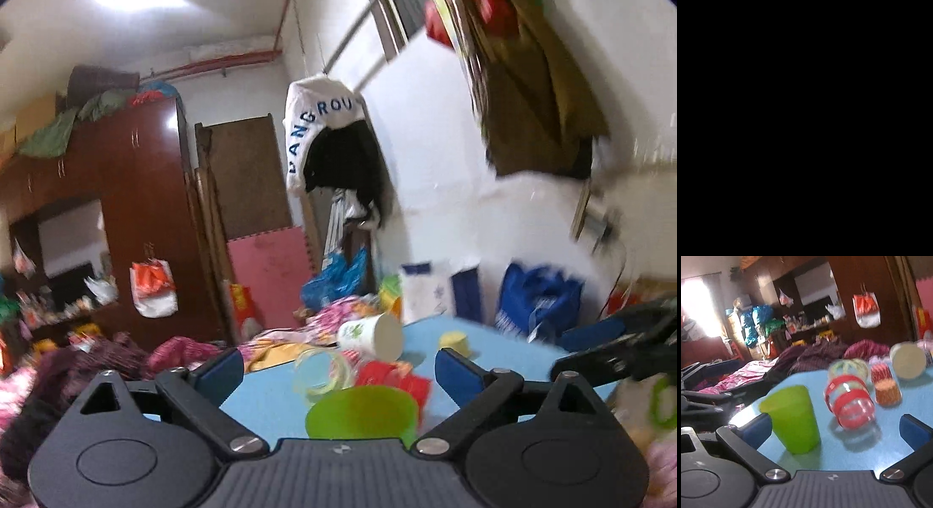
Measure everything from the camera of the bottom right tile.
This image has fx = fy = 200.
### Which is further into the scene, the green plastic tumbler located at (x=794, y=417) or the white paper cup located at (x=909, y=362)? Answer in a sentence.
In terms of distance to the camera, between the green plastic tumbler located at (x=794, y=417) and the white paper cup located at (x=909, y=362) the larger belongs to the white paper cup.

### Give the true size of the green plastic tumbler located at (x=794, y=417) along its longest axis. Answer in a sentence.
The length of the green plastic tumbler located at (x=794, y=417) is about 10 centimetres.

